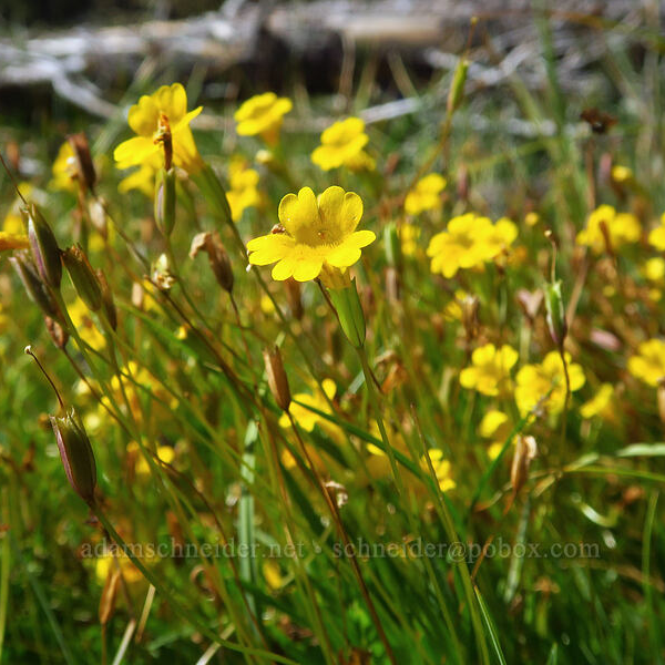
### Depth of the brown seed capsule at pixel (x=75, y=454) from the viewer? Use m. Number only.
0.13

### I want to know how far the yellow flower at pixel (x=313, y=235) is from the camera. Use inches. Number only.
5

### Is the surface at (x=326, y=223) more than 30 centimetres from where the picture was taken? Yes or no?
No.

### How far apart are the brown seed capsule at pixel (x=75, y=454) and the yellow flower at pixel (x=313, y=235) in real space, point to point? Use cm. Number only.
3

